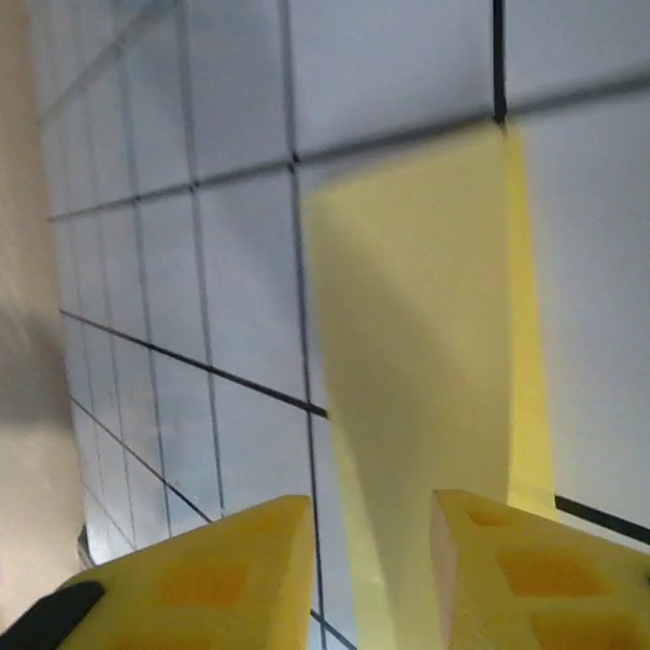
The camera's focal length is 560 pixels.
<question>Does the end effector need a leftward or rightward shift to align with the yellow sheet at pixel (421, 258)? Format: JSON</question>
<answer>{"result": "right"}</answer>
